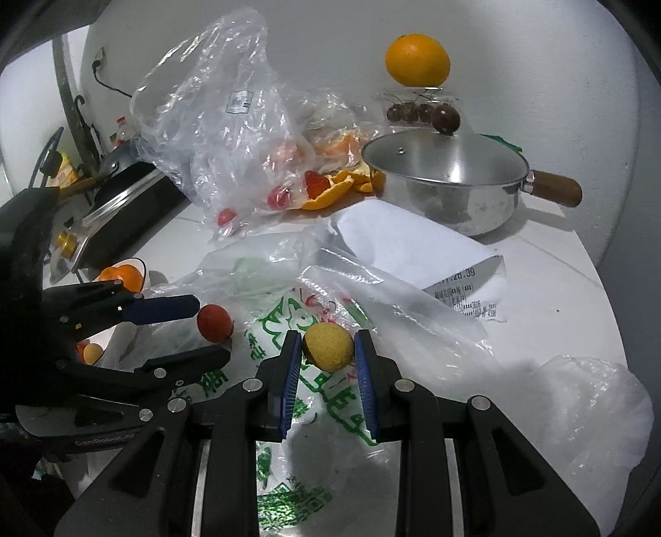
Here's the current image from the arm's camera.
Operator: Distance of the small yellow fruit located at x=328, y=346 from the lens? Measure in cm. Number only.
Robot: 11.2
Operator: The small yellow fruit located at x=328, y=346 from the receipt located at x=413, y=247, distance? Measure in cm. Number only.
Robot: 6.2
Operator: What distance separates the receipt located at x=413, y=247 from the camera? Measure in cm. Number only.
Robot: 11.9
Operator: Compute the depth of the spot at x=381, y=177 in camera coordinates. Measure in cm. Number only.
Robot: 21.2
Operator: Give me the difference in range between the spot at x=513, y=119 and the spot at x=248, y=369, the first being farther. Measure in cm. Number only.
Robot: 15.9
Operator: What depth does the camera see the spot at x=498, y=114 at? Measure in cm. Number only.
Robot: 32.5
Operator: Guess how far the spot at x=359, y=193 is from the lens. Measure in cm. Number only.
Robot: 29.8
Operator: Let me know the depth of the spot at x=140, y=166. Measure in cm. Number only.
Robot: 38.1
